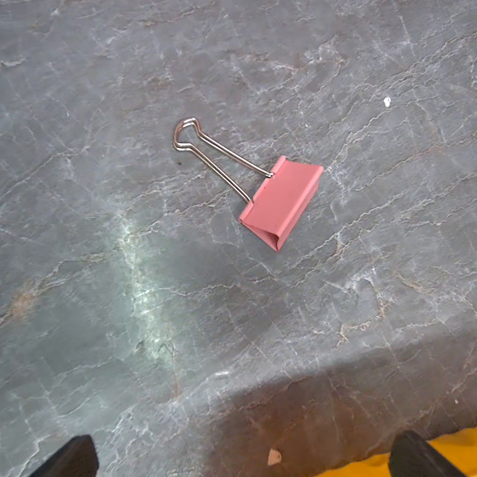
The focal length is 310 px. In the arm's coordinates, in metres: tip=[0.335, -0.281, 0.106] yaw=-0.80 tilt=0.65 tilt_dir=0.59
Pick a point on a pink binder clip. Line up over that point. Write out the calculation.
Pink binder clip: pixel (276, 207)
Spot straight below the gripper: (222, 389)
Error right in the picture ≈ 0.030 m
Error up in the picture ≈ 0.102 m
Picture right, in the arm's axes = (cos(yaw), sin(yaw)) = (cos(-0.80), sin(-0.80)) = (0.697, -0.717)
Picture up, in the arm's axes = (-sin(yaw), cos(yaw)) = (0.717, 0.697)
Move = error right · picture right + error up · picture up = 0.030 · (0.697, -0.717) + 0.102 · (0.717, 0.697) = (0.094, 0.050) m
New position = tip + move = (0.335, -0.281) + (0.094, 0.050) = (0.429, -0.231) m
Length of the move = √(0.094² + 0.050²) = 0.106 m
Lined up before moving (within 0.02 m)? 0.106 ≥ 0.02, so no
